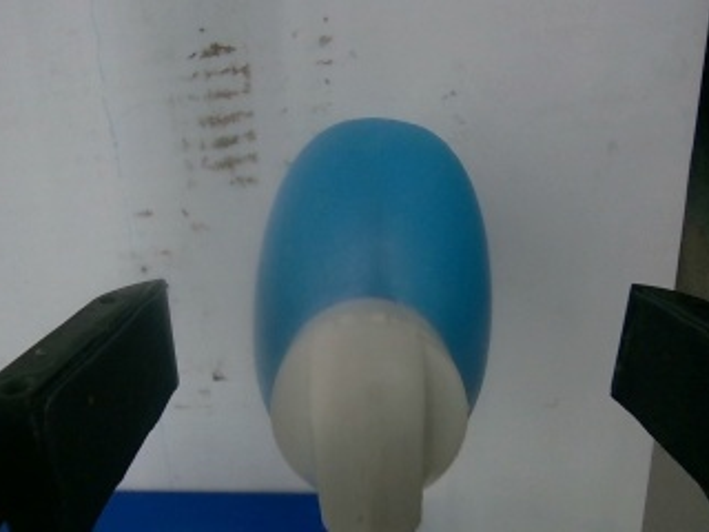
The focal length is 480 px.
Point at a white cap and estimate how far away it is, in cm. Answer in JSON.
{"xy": [371, 408], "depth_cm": 7.2}
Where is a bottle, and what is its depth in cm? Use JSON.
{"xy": [373, 287], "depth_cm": 8.6}
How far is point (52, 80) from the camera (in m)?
0.251
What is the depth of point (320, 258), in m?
0.091
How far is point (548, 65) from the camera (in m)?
0.236
